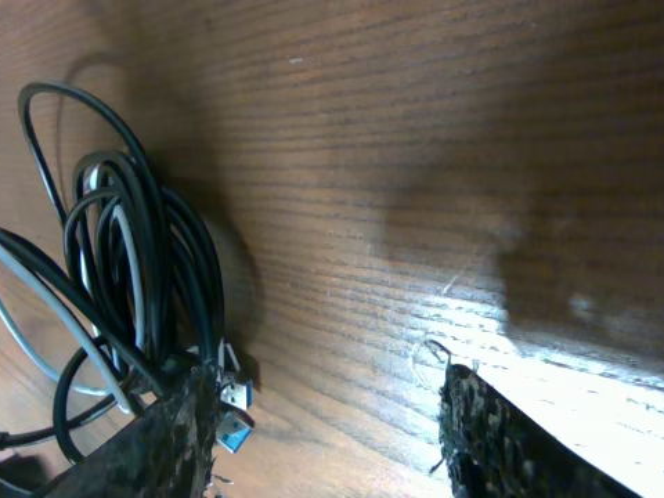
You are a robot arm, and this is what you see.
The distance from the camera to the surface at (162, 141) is 6.8 inches.
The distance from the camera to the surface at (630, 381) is 3.8 inches.
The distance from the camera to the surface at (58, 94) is 8.4 inches.
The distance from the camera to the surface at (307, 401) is 6.3 inches.
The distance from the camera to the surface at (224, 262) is 6.6 inches.
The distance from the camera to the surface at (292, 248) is 5.7 inches.
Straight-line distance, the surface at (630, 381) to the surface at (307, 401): 3.9 inches.
